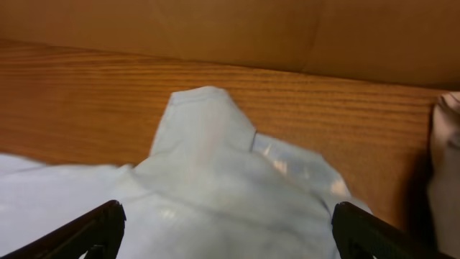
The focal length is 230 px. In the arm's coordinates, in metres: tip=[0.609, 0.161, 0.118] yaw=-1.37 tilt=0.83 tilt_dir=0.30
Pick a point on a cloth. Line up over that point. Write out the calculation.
Cloth: pixel (231, 194)
Going straight down, the gripper lands at: (241, 220)
Error right in the image ≈ -0.009 m
Error up in the image ≈ 0.021 m
Image right, in the arm's axes = (cos(yaw), sin(yaw)) = (cos(-1.37), sin(-1.37)) = (0.199, -0.980)
Image up, in the arm's axes = (-sin(yaw), cos(yaw)) = (0.980, 0.199)
Move = error right × image right + error up × image up = -0.009 × (0.199, -0.980) + 0.021 × (0.980, 0.199) = (0.019, 0.013) m
Target = tip + move = (0.609, 0.161) + (0.019, 0.013) = (0.628, 0.174) m
Length of the move = √(0.019² + 0.013²) = 0.023 m
Lined up to begin with (within 0.02 m)? 0.023 ≥ 0.02, so no
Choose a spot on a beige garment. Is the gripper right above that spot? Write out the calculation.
Beige garment: pixel (441, 202)
Going straight down, the gripper lands at: (241, 220)
Error right in the image ≈ 0.131 m
Error up in the image ≈ 0.010 m
Image right, in the arm's axes = (cos(yaw), sin(yaw)) = (cos(-1.37), sin(-1.37)) = (0.199, -0.980)
Image up, in the arm's axes = (-sin(yaw), cos(yaw)) = (0.980, 0.199)
Move = error right × image right + error up × image up = 0.131 × (0.199, -0.980) + 0.010 × (0.980, 0.199) = (0.036, -0.126) m
Target = tip + move = (0.609, 0.161) + (0.036, -0.126) = (0.645, 0.035) m
Length of the move = √(0.036² + (-0.126)²) = 0.131 m
Lined up (within 0.02 m)? 0.131 ≥ 0.02, so no
